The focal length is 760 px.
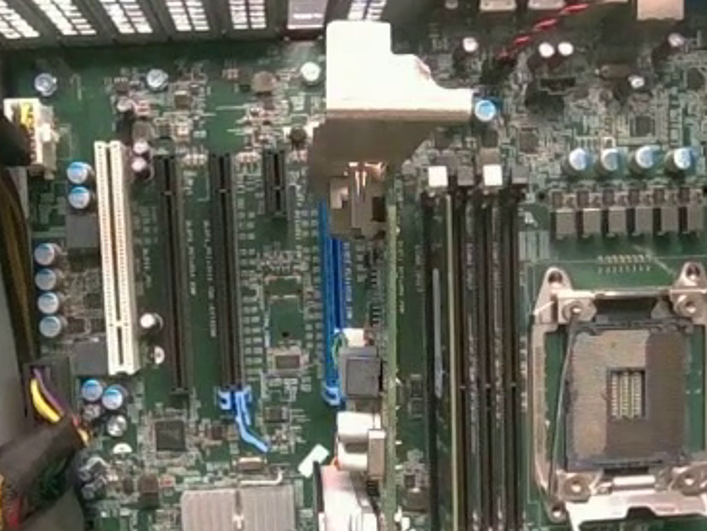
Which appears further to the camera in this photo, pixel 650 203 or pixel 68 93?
pixel 650 203

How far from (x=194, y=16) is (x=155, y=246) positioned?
0.084 m

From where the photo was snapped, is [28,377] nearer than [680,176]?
Yes

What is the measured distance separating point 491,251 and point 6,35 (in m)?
0.195

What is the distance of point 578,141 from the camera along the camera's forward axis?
30.8 centimetres

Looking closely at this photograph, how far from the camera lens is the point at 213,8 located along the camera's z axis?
0.262 m

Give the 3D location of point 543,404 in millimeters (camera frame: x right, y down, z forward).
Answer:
(76, 56, 304)

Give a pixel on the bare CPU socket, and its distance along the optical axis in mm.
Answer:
[628, 389], 308 mm

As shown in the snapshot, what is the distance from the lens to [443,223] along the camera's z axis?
0.892 ft

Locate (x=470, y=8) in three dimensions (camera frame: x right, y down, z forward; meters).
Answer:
(0.044, -0.096, 0.300)

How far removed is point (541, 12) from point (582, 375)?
13.9 cm

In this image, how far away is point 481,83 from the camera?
1.000 ft

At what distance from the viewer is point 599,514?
29.4 centimetres

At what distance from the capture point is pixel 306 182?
0.976 feet

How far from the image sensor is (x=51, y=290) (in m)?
0.285

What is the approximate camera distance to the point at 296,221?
0.297 metres

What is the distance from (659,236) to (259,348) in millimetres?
164

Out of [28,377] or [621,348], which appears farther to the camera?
[621,348]
